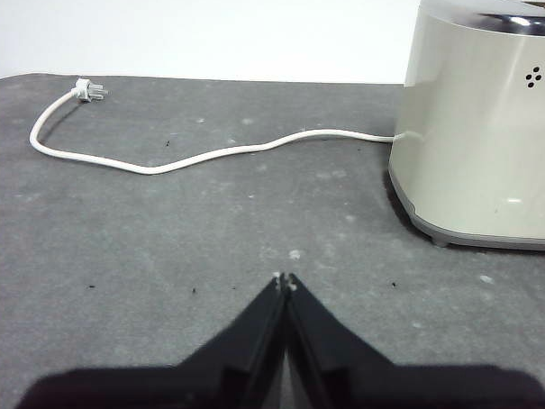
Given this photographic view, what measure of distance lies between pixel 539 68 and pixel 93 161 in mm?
408

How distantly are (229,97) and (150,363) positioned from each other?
48.1cm

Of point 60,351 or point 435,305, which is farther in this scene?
point 435,305

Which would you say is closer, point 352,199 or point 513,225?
point 513,225

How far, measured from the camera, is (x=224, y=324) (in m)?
0.268

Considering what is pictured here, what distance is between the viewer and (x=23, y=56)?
2.321ft

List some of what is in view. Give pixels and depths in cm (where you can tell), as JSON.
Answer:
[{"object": "white power cord", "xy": [207, 153]}, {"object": "loose plug", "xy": [87, 91], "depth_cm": 60.7}]

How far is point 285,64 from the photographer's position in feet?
2.376

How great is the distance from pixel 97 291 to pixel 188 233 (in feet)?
0.278

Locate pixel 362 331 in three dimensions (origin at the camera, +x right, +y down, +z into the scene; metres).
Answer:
(0.058, 0.082, 0.264)

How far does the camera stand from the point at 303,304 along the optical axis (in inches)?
4.21

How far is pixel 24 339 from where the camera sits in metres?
0.258

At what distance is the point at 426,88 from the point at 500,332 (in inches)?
7.17

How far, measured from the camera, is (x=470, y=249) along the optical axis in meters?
0.335

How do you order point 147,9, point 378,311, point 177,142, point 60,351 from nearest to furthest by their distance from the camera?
point 60,351 < point 378,311 < point 177,142 < point 147,9

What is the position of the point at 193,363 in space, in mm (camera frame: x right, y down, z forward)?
(-15, 31, 80)

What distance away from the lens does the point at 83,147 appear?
0.486 meters

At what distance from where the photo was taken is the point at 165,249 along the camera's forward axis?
331 mm
